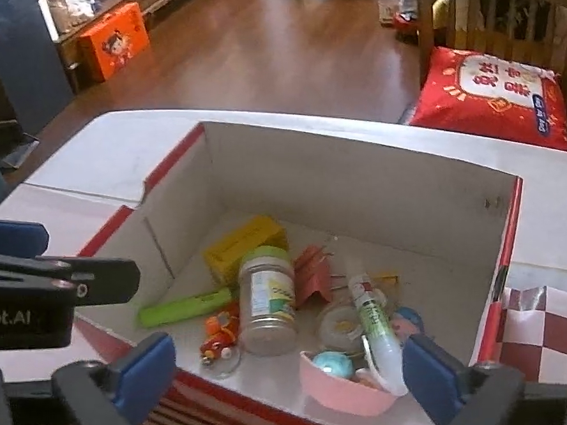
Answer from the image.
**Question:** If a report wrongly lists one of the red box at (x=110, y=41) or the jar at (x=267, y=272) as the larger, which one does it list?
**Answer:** the jar

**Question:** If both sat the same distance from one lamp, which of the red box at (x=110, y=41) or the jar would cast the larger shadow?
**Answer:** the red box

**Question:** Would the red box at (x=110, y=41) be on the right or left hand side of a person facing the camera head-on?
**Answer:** right

